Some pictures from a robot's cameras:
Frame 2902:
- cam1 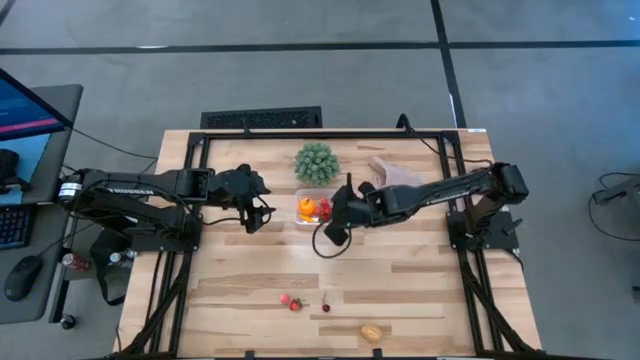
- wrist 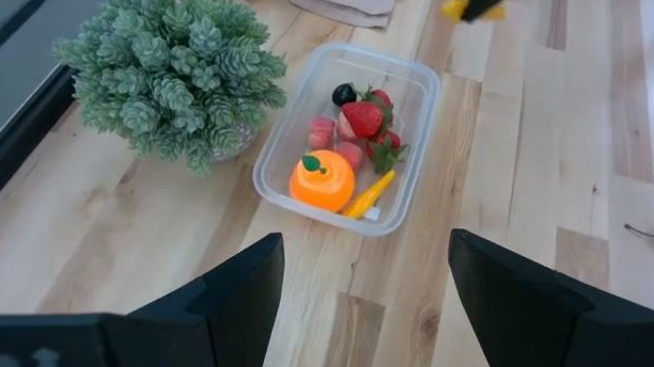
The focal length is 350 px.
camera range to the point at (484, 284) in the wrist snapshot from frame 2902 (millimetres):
84
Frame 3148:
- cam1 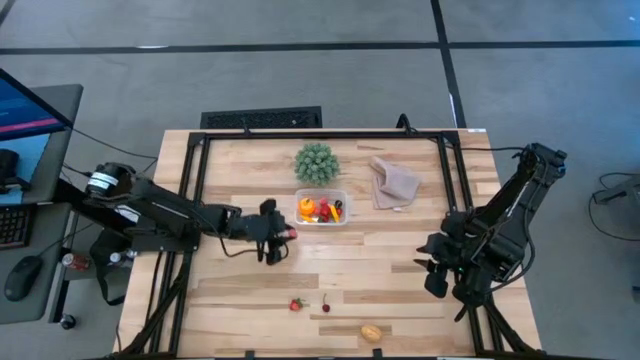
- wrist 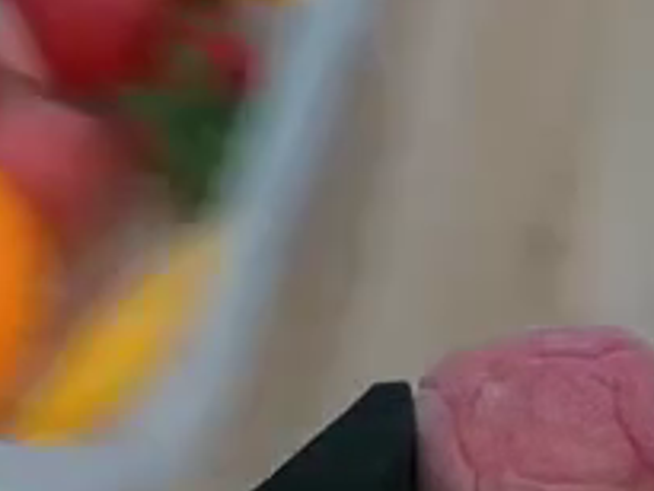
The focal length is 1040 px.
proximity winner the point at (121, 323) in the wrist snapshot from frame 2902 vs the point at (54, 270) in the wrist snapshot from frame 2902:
point at (121, 323) in the wrist snapshot from frame 2902
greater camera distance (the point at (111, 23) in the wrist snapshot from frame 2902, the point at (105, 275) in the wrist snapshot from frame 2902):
point at (105, 275) in the wrist snapshot from frame 2902
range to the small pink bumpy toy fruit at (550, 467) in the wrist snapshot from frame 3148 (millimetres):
86
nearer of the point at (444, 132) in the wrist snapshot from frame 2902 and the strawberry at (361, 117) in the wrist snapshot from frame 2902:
strawberry at (361, 117) in the wrist snapshot from frame 2902
